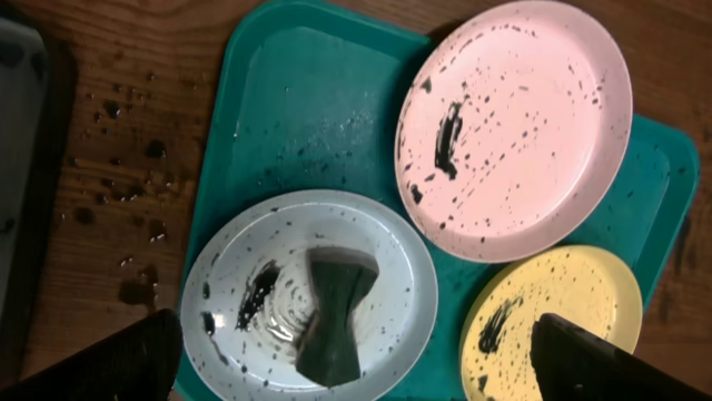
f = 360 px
Would the gripper still be short of the white plate at (x=297, y=222) after advancing 7 cm in the direction it points? Answer: yes
The white plate at (x=297, y=222), left or right of the fingertips, and how much (centimeters)? No need to be exact. Positive means right. Answer: -4
